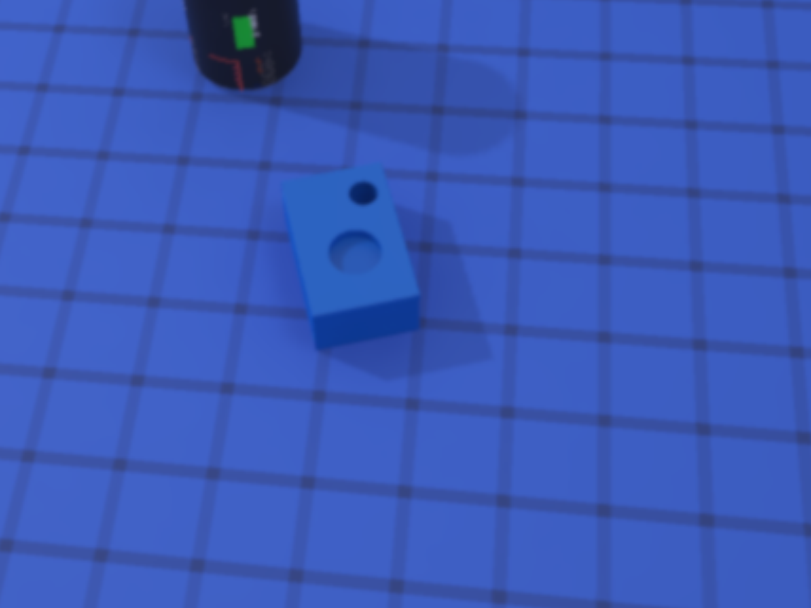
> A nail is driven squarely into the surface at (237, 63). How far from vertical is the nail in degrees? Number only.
90
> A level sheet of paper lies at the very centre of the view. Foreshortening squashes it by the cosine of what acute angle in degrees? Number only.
31
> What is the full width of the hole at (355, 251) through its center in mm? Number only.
28
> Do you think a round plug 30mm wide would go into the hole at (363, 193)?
No
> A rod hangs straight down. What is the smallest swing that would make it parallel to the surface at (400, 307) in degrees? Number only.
1
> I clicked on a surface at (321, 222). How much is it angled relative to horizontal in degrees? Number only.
0
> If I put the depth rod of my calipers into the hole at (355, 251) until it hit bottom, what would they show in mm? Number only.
7
